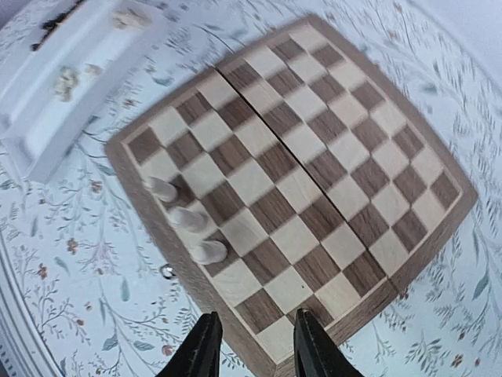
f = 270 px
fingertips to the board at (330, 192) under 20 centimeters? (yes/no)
Yes.
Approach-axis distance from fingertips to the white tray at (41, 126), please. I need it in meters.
About 0.234 meters.
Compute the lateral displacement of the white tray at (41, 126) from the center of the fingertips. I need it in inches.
11.6 inches left.
